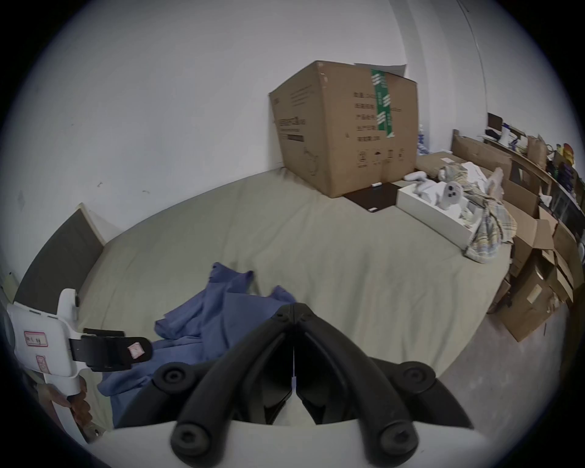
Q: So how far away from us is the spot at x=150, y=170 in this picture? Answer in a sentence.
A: The scene depth at the spot at x=150, y=170 is 77.1 cm.
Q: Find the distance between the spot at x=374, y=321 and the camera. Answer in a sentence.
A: The camera's distance to the spot at x=374, y=321 comes out to 25.6 cm.
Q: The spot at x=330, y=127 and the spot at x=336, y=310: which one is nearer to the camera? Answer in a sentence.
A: Between the spot at x=336, y=310 and the spot at x=330, y=127, the nearer to the camera turns out to be the spot at x=336, y=310.
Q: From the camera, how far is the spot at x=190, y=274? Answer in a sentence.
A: From the lens, the spot at x=190, y=274 is about 41.7 cm away.
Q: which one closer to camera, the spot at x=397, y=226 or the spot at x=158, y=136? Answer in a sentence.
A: Depth-wise, of the spot at x=397, y=226 and the spot at x=158, y=136, the nearer is the spot at x=397, y=226.
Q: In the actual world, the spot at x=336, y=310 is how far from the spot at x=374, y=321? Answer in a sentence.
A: The vector from the spot at x=336, y=310 to the spot at x=374, y=321 has a length of 7.2 cm.
